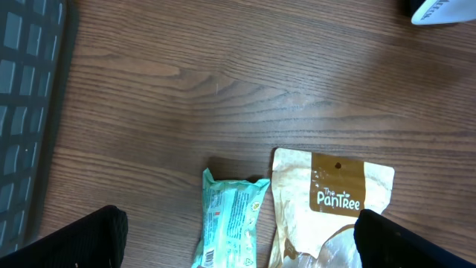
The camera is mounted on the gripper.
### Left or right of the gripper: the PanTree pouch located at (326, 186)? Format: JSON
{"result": "right"}

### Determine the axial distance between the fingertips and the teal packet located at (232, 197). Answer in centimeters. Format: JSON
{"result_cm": 14}

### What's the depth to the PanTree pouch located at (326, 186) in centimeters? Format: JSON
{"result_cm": 27}

